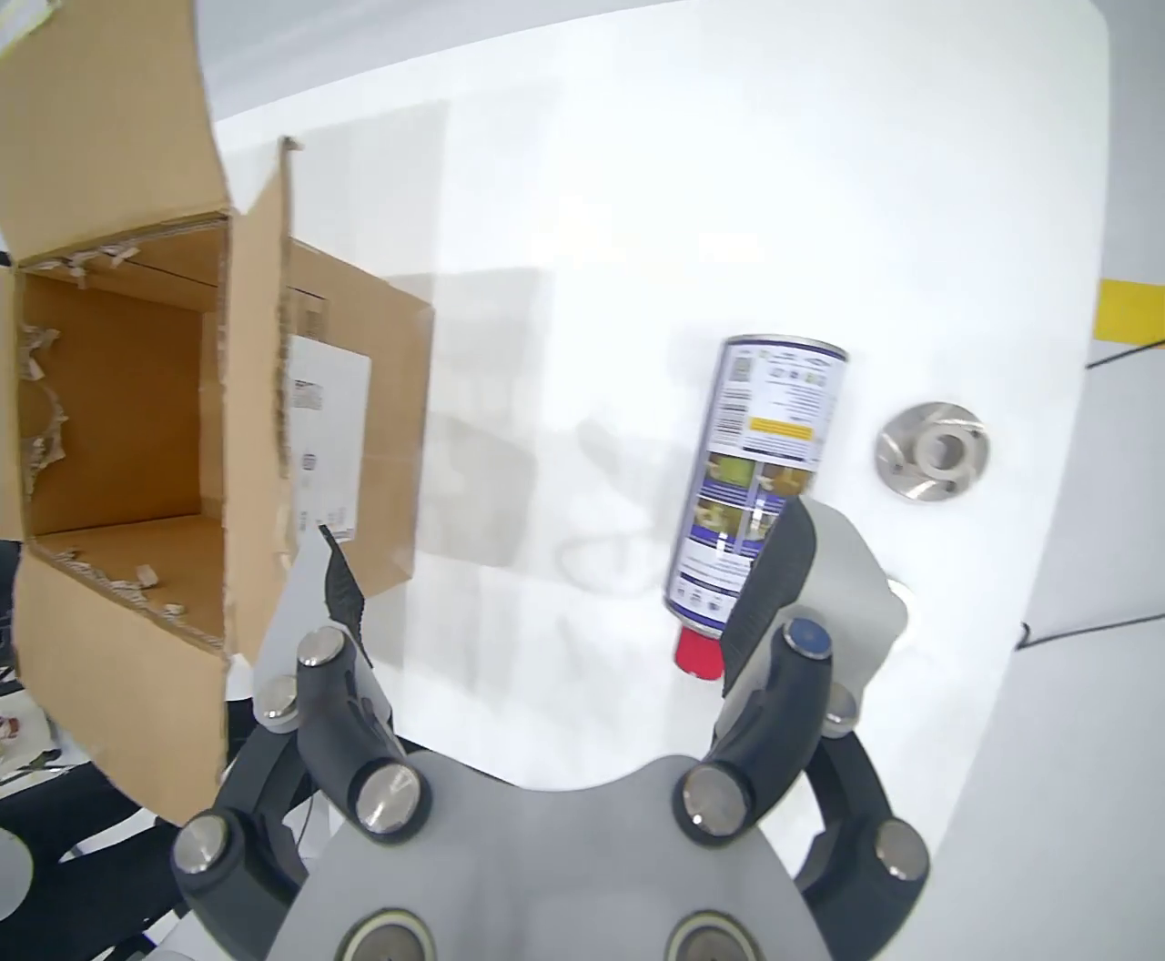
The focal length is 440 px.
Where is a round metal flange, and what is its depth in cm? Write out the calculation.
Location: (932, 451)
Opposite edges: (932, 402), (932, 500)
Span in the image = 500 − 402 = 98 px
Physical span ≈ 5.6 cm
Depth = focal length × physical span / span in the image = 440 × 5.6 / 98 = 25.1 cm
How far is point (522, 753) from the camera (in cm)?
37.8
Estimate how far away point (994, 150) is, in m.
0.223
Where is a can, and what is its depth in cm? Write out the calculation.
Location: (774, 389)
Opposite edges: (713, 637), (788, 337)
Span in the image = √((788 − 713)² + (637 − 337)²) = 309 px
Physical span ≈ 16.5 cm
Depth = focal length × physical span / span in the image = 440 × 16.5 / 309 = 23.5 cm
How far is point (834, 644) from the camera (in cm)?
7.9
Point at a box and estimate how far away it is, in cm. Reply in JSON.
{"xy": [156, 308], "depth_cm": 38.7}
